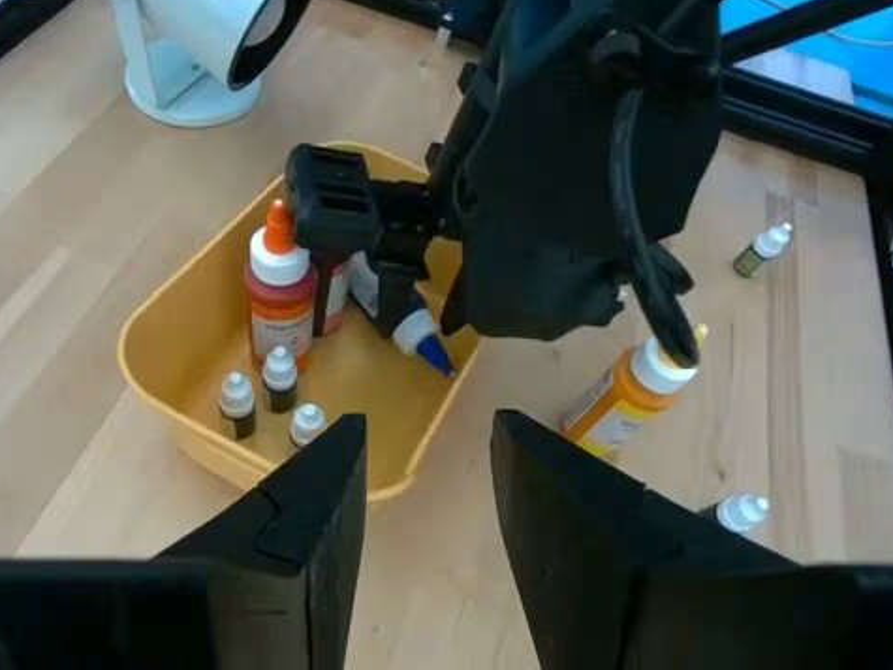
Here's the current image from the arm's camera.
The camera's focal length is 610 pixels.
Looking at the picture, are the fingertips to the right or to the left of the red-capped bottle @ (x=275, y=296)?
(A) right
(B) left
-> (A)
Would you say my fingertips are to the right of the orange tray @ (x=175, y=377)?
(A) No
(B) Yes
-> (B)
